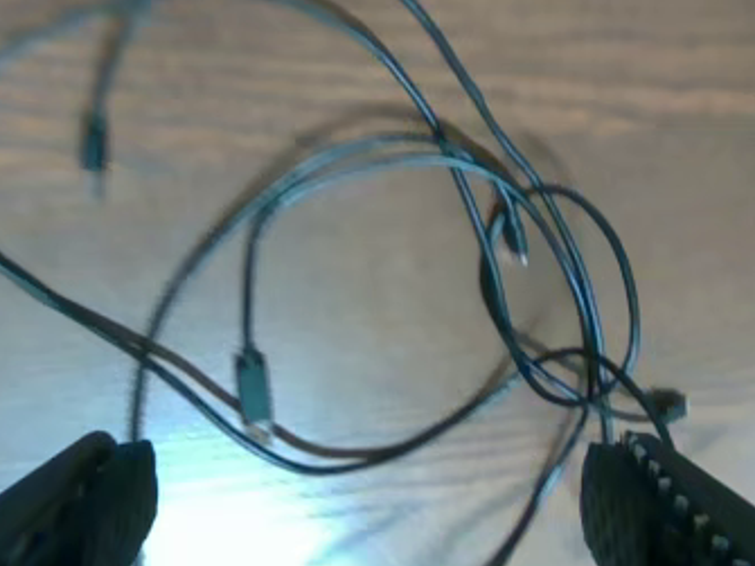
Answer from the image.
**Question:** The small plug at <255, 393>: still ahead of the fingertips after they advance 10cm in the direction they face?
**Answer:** yes

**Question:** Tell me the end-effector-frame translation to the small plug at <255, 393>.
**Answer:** It's 55mm to the left, 155mm down and 204mm forward.

